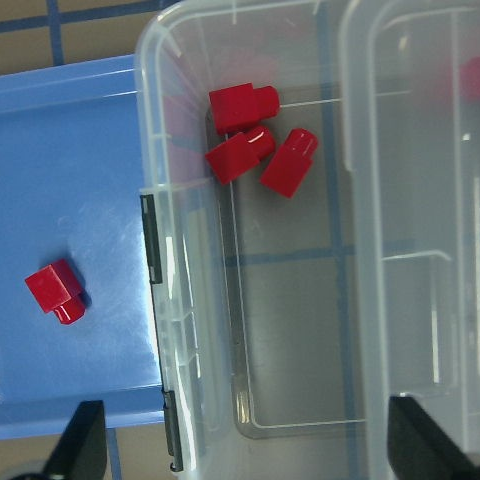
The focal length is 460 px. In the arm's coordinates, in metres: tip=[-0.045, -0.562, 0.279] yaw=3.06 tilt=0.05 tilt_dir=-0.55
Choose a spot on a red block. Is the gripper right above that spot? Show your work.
Red block: at (55, 287)
Where the gripper would land: (237, 276)
Gap right in the image: about -0.166 m
Gap up in the image: about -0.005 m
Image right, in the arm's axes = (cos(yaw), sin(yaw)) = (cos(3.06), sin(3.06)) = (-0.997, 0.082)
Image up, in the arm's axes = (-sin(yaw), cos(yaw)) = (-0.082, -0.997)
Move = gap right * image right + gap up * image up = -0.166 * (-0.997, 0.082) + (-0.005) * (-0.082, -0.997) = (0.166, -0.009) m
New position = tip + move = (-0.045, -0.562) + (0.166, -0.009) = (0.121, -0.571) m
Length of the move = sqrt(0.166^2 + (-0.009)^2) = 0.166 m
Lined up (within 0.02 m)? 0.166 >= 0.02, so no
